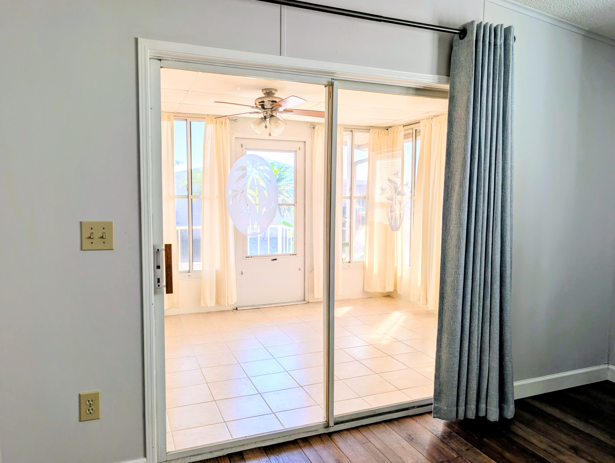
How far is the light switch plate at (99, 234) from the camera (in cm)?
179.5
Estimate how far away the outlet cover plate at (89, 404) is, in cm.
183.7
